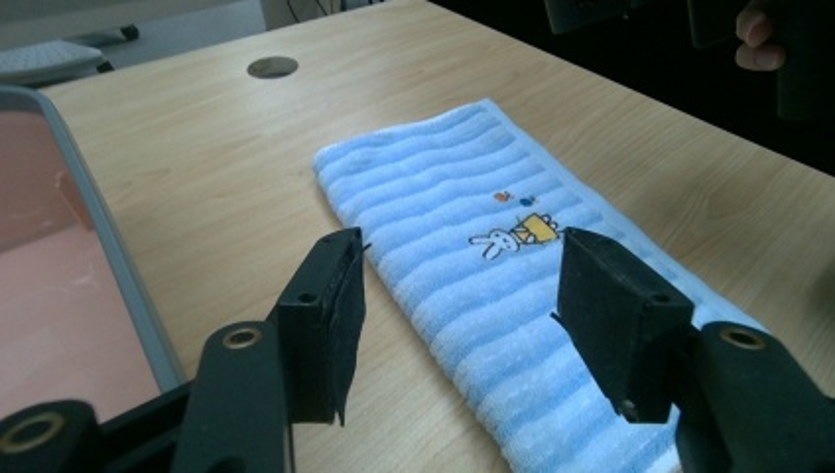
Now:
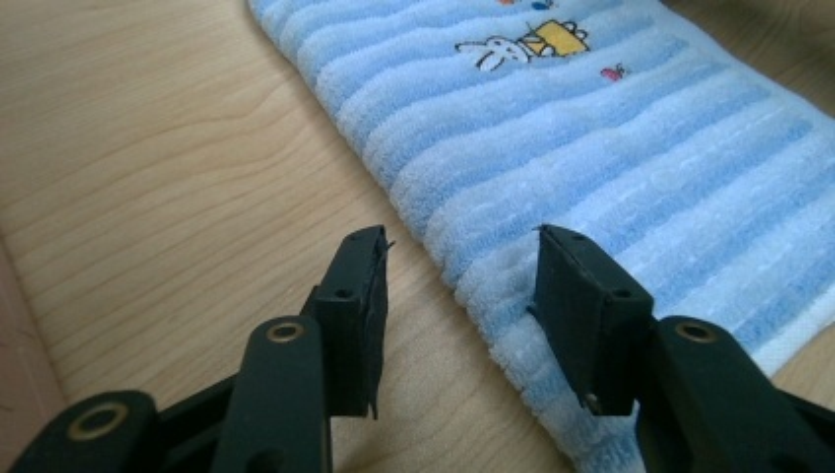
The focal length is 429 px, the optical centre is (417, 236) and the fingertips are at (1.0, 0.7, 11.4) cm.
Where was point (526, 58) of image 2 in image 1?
[516, 246]
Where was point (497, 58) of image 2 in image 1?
[496, 248]
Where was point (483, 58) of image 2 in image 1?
[487, 249]
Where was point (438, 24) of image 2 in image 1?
[457, 222]
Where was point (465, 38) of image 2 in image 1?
[475, 232]
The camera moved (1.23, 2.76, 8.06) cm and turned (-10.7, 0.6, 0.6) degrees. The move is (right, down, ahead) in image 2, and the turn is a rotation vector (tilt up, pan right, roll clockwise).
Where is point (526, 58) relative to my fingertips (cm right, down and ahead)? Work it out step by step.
Same point in image 1: (516, 246)
Lens distortion: small
Corrected for the turn = (516, 246) rotated by (10.7, -0.6, -0.6) degrees = (512, 164)
Shift in y = 164 - 58 = 106 px
Pixels from centre = 164 - 236 = -72 px
Depth = (focal length * move down - pixels from centre * move ahead) / shift = (429 * 2.76 - (-72) * 8.06) / 106 = (1184.04 - (-580.32)) / 106 = 1764.36 / 106 = 16.6 cm
Right of the camera = (x - centre x) * depth / focal length = (526 - 417) * 16.6 / 429 = 4.2 cm
Down from the camera = (y - centre y) * depth / focal length = (58 - 236) * 16.6 / 429 = -6.9 cm
From the fingertips = (right, down, depth) - fingertips = (4.2, -6.9, 16.6) - (1.0, 0.7, 11.4) = (3.2, -7.6, 5.2) cm
Would closing now pinch that exact spot? no
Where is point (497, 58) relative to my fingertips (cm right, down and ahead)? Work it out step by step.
Same point in image 1: (496, 248)
Lens distortion: small
Corrected for the turn = (496, 248) rotated by (10.7, -0.6, -0.6) degrees = (492, 167)
Shift in y = 167 - 58 = 109 px
Pixels from centre = 167 - 236 = -69 px
Depth = (focal length * move down - pixels from centre * move ahead) / shift = (429 * 2.76 - (-69) * 8.06) / 109 = (1184.04 - (-556.14)) / 109 = 1740.18 / 109 = 16.0 cm
Right of the camera = (x - centre x) * depth / focal length = (497 - 417) * 16.0 / 429 = 3.0 cm
Down from the camera = (y - centre y) * depth / focal length = (58 - 236) * 16.0 / 429 = -6.6 cm
From the fingertips = (right, down, depth) - fingertips = (3.0, -6.6, 16.0) - (1.0, 0.7, 11.4) = (2.0, -7.3, 4.6) cm
Would closing now pinch that exact spot? no
